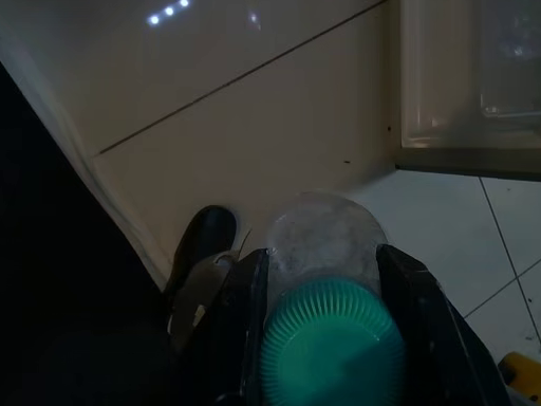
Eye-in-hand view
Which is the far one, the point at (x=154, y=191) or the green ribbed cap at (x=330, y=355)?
The point at (x=154, y=191).
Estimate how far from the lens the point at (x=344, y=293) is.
7.6 centimeters.
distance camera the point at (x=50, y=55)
60.7 centimeters.
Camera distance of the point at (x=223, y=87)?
66.0 centimeters.
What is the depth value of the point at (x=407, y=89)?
64.9 centimeters.
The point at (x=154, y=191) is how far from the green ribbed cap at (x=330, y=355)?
61.0 centimeters.
